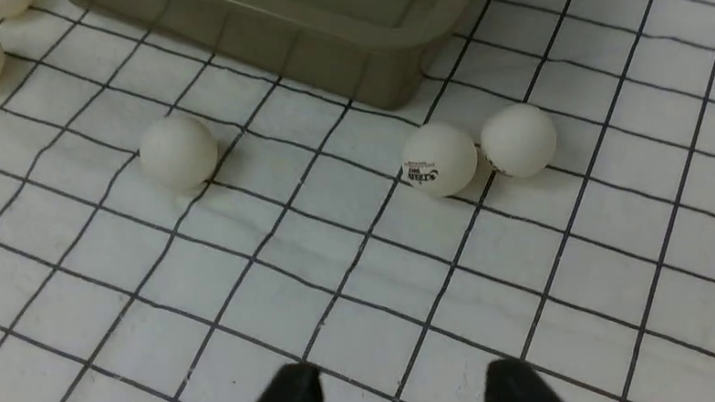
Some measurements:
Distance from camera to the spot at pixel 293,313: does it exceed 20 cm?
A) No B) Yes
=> B
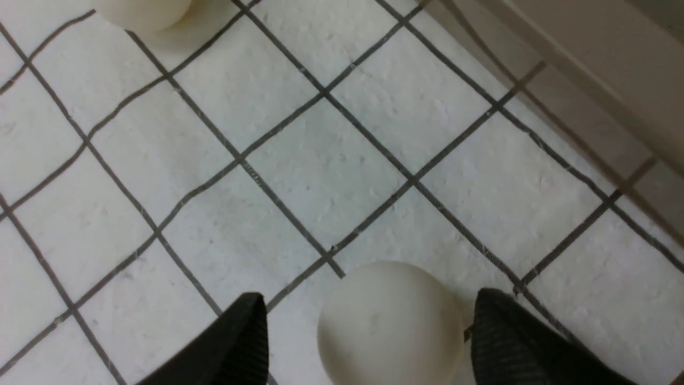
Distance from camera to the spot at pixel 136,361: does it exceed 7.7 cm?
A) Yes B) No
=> A
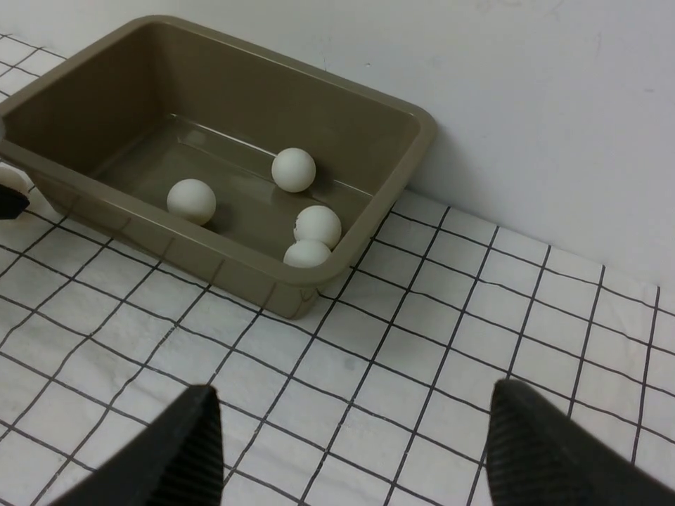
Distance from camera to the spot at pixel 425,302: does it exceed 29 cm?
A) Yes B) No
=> A
